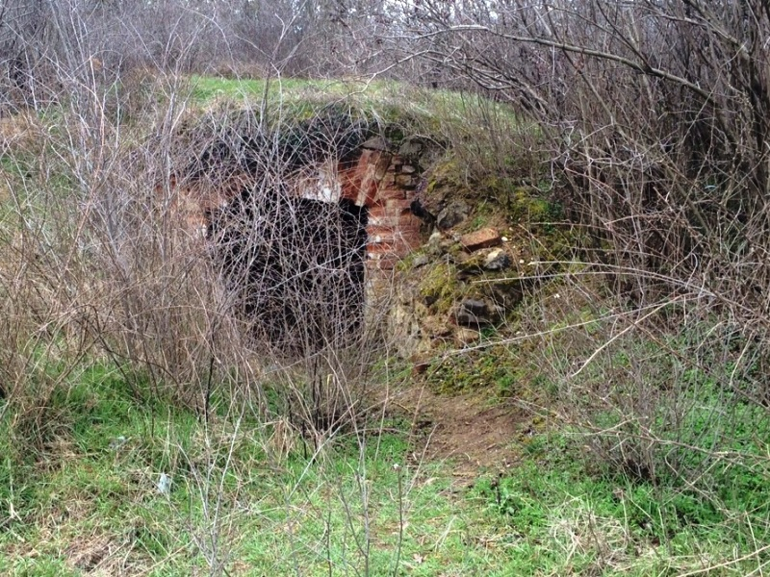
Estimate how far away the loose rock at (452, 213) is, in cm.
705.9
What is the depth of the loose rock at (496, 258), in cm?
639.8
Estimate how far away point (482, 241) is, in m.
6.582
